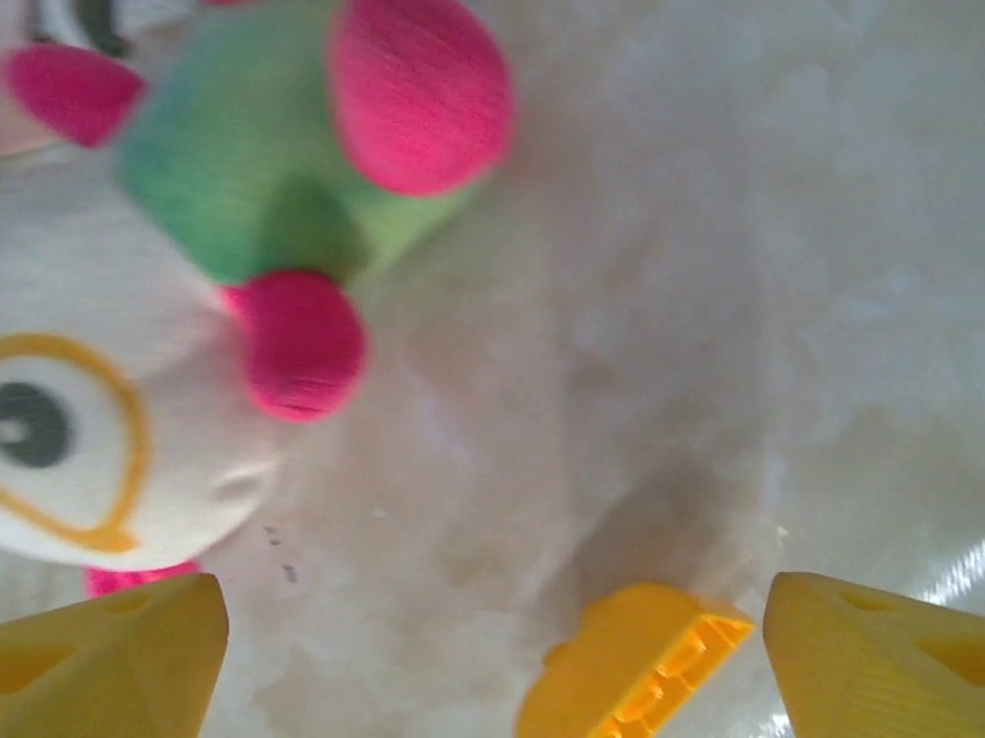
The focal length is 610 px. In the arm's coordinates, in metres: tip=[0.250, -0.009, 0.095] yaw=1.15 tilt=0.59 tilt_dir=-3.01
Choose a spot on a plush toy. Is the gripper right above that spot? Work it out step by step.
Plush toy: pixel (316, 131)
Spot straight below the gripper: (593, 509)
Gap right in the picture ≈ -0.050 m
Gap up in the picture ≈ 0.092 m
Picture right, in the arm's axes = (cos(yaw), sin(yaw)) = (cos(1.15), sin(1.15)) = (0.408, 0.913)
Picture up, in the arm's axes = (-sin(yaw), cos(yaw)) = (-0.913, 0.408)
Move = gap right * picture right + gap up * picture up = -0.050 * (0.408, 0.913) + 0.092 * (-0.913, 0.408) = (-0.104, -0.008) m
Goal = tip + move = (0.250, -0.009) + (-0.104, -0.008) = (0.146, -0.017) m
Distance to move = sqrt((-0.104)^2 + (-0.008)^2) = 0.104 m
Lined up (within 0.02 m)? 0.104 >= 0.02, so no
